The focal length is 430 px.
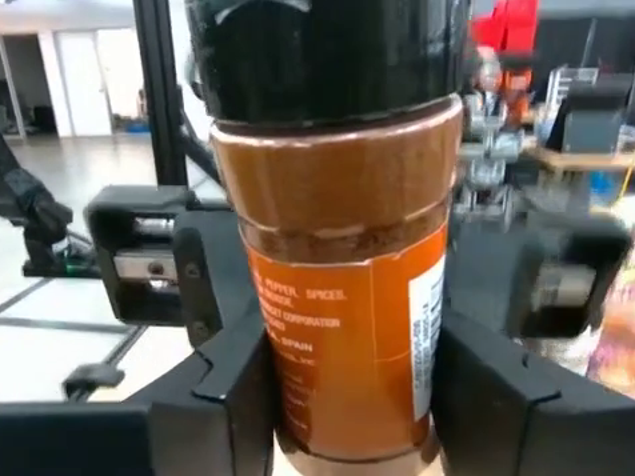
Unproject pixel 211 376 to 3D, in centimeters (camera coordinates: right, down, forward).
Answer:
(-1.6, 2.1, 6.5)

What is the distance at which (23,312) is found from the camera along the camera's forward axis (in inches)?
92.50

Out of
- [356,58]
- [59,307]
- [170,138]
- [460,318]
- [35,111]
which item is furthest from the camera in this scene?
[35,111]

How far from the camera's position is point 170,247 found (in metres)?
0.149

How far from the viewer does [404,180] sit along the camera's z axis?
0.061 metres

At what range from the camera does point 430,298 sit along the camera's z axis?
0.246 ft

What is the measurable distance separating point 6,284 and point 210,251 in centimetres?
318.3

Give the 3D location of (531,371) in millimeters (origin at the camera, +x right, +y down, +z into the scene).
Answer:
(33, 21, 68)

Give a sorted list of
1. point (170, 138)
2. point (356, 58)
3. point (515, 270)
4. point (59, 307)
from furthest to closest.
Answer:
point (59, 307) → point (170, 138) → point (515, 270) → point (356, 58)

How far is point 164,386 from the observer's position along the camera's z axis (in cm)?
6.2

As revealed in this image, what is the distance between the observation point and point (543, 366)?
0.228 ft

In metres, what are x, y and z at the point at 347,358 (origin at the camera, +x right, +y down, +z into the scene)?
(0.005, 0.020, 0.073)

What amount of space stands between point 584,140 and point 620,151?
0.207m

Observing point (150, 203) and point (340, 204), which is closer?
point (340, 204)

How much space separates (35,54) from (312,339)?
586.1 cm

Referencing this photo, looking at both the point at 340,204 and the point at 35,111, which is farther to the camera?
the point at 35,111

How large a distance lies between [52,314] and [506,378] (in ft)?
9.036

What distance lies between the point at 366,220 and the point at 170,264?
107 millimetres

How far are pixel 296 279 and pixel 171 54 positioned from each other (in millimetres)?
583

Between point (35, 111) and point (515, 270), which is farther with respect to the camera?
point (35, 111)

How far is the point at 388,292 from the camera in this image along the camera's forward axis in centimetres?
6.9

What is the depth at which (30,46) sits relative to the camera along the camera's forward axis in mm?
4577

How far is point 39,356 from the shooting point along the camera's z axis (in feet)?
6.483
